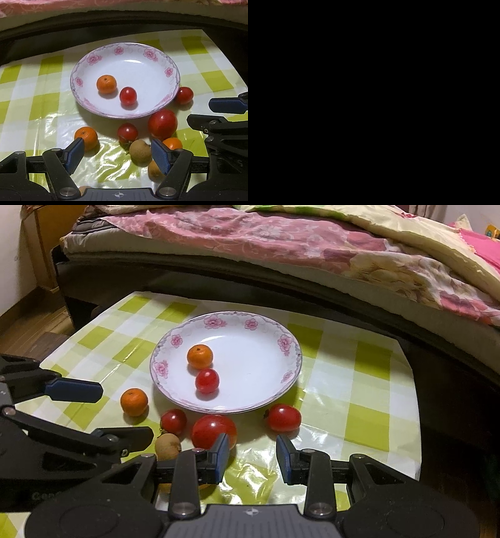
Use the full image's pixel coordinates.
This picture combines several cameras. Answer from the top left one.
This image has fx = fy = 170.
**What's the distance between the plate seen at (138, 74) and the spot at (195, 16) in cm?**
Just about 22.1 cm.

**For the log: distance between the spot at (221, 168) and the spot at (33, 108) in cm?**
About 28.8 cm, straight-line.

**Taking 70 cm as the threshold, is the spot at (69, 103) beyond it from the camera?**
no

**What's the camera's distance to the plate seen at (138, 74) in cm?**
30.6 cm from the camera.

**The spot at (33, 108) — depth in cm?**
Around 26.9 cm.

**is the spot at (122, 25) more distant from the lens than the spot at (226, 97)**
yes

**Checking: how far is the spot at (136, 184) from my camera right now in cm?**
Approximately 19.5 cm.

